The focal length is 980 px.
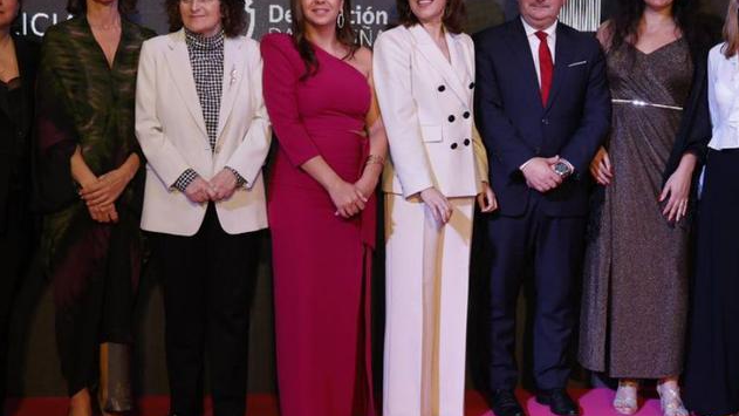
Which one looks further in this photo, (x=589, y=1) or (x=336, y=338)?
(x=589, y=1)

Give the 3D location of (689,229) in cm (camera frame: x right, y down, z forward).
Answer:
(132, 9, 402)

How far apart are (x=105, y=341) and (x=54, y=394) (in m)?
0.73

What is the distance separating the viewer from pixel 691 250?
4.36 m

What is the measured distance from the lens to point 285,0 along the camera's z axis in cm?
424

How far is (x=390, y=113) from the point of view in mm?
3590

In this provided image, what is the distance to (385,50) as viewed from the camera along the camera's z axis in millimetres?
3633

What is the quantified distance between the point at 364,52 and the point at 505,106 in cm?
61

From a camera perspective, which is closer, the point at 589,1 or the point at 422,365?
the point at 422,365

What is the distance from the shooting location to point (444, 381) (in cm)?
383

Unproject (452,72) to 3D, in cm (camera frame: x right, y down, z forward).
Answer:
(31, -51, 368)

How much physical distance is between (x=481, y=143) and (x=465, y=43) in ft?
1.30

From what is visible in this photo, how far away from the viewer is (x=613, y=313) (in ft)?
13.2

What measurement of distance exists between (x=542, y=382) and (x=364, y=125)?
130cm

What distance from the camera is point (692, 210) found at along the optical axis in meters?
4.02

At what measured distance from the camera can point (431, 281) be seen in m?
3.72

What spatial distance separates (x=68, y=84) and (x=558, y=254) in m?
1.98

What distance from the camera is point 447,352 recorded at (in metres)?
3.82

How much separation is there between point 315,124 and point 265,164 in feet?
2.07

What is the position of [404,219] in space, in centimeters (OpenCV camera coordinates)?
(13, 4, 367)
